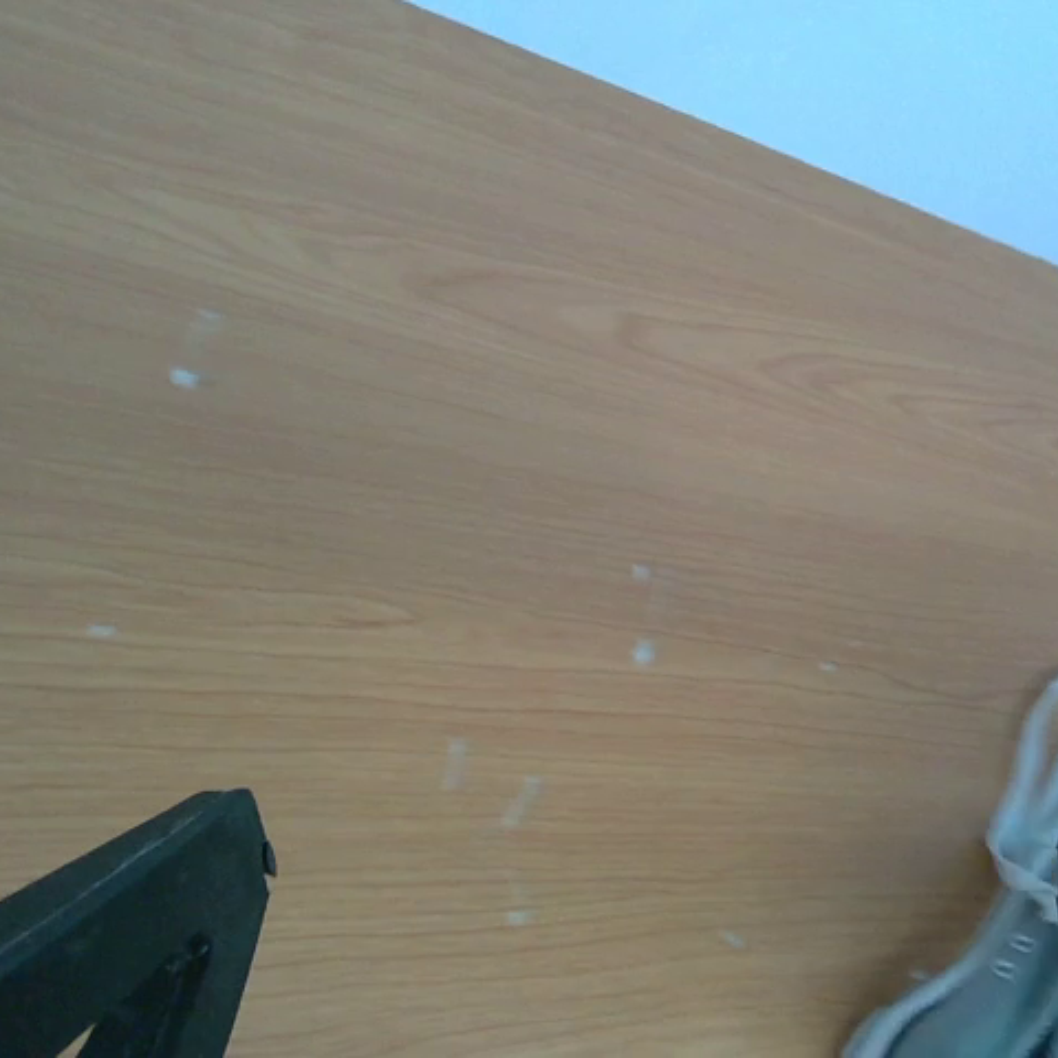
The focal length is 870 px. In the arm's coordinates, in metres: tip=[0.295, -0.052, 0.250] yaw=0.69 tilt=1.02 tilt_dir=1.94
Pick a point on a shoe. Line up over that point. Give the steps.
Shoe: at (973, 1003)
Going straight down, the gripper lands at: (334, 951)
Offset right in the image: about 0.240 m
Offset up in the image: about -0.015 m
Image right, in the arm's axes = (cos(yaw), sin(yaw)) = (cos(0.69), sin(0.69)) = (0.771, 0.637)
Image up, in the arm's axes = (-sin(yaw), cos(yaw)) = (-0.637, 0.771)
Move = offset right * image right + offset up * image up = 0.240 * (0.771, 0.637) + (-0.015) * (-0.637, 0.771) = (0.195, 0.141) m
Goal = tip + move = (0.295, -0.052) + (0.195, 0.141) = (0.490, 0.089) m
Distance to move = sqrt(0.195^2 + 0.141^2) = 0.241 m
Lined up already (within 0.02 m)? 0.241 >= 0.02, so no
